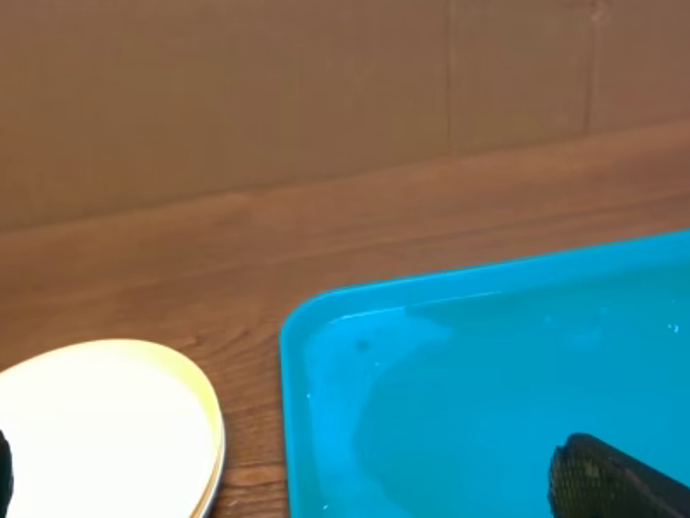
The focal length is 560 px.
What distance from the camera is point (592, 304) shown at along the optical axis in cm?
37.7

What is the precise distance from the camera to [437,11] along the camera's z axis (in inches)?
21.85

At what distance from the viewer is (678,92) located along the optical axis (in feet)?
2.05

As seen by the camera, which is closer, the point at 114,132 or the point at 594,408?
the point at 594,408

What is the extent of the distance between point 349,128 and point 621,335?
350 millimetres

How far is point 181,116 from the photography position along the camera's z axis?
57.3 centimetres

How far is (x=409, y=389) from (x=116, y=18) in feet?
1.46

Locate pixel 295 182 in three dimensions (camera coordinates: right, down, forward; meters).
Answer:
(-0.055, -0.084, 0.614)

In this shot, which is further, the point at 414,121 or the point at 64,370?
the point at 414,121

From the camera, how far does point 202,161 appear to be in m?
0.60

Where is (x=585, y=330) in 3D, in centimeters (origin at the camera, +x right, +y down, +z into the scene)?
(14.5, 4.4, 35.7)

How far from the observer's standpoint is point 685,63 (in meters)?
0.61

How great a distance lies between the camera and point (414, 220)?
50.7cm

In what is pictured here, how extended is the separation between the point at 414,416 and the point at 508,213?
0.25 meters

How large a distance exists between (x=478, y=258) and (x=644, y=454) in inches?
7.60

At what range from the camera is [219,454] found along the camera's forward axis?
0.28 meters

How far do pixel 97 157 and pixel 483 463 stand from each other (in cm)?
49.8

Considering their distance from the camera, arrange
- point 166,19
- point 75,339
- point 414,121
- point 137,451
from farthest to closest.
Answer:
point 414,121 > point 166,19 > point 75,339 > point 137,451

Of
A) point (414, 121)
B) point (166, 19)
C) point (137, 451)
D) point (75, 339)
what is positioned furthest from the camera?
point (414, 121)

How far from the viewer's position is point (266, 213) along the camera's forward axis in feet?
1.82

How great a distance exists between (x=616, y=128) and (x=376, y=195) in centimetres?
27.5

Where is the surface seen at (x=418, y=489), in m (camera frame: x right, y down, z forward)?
(0.034, 0.110, 0.272)

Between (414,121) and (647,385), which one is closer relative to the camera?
(647,385)
